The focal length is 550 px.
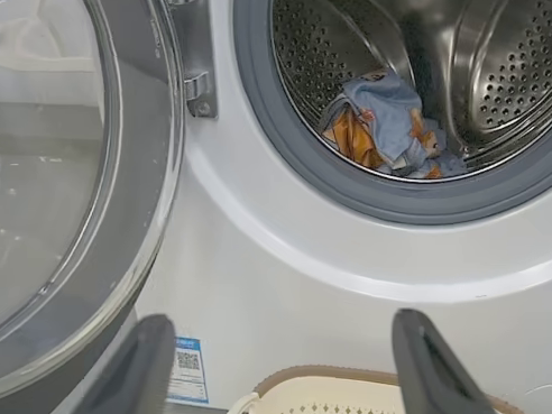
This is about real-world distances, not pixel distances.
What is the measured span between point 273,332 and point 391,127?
0.247 metres

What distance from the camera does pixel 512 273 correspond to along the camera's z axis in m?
0.497

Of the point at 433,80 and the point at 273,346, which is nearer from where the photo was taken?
the point at 273,346

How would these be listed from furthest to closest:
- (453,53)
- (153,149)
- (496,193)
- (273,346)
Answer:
(453,53) → (273,346) → (496,193) → (153,149)

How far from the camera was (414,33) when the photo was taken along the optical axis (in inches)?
29.05

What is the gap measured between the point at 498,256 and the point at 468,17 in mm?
351

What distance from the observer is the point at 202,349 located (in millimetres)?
610

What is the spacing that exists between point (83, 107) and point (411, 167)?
0.373m

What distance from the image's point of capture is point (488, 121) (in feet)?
2.441

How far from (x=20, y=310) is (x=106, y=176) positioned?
0.317 feet

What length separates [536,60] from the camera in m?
0.688

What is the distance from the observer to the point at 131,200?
35.0cm

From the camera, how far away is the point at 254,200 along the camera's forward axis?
1.697ft

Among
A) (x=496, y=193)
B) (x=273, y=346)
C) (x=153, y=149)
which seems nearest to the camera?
(x=153, y=149)

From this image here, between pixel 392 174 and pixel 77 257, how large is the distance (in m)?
0.330

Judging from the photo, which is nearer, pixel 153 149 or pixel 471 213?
pixel 153 149

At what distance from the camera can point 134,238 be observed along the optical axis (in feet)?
1.098

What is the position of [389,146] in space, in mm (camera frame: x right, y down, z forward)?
(116, -61, 561)

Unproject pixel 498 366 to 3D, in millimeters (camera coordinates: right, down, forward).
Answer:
(223, 161, 534)

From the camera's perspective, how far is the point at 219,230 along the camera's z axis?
0.523 m

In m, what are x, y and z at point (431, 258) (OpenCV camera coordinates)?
(0.146, 0.050, 0.512)

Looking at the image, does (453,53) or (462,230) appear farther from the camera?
(453,53)

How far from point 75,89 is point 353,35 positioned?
50.4 centimetres
